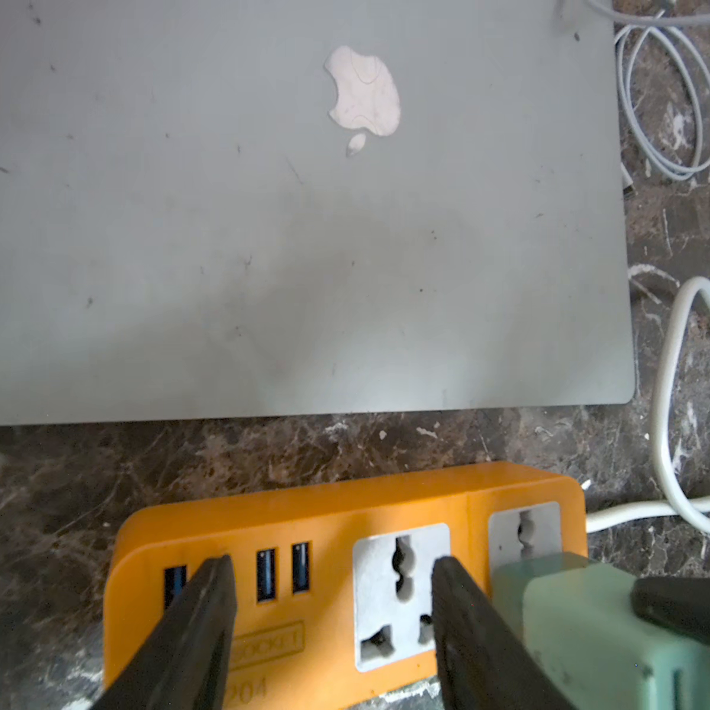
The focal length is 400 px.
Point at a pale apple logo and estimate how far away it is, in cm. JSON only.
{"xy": [366, 107], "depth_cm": 14.3}
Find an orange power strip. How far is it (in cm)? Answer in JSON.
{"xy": [295, 639], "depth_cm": 10.3}
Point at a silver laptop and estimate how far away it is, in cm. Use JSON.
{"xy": [82, 223], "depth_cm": 10.5}
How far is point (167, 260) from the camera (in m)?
0.11
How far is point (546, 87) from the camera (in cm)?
18.4
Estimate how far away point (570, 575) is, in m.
0.12
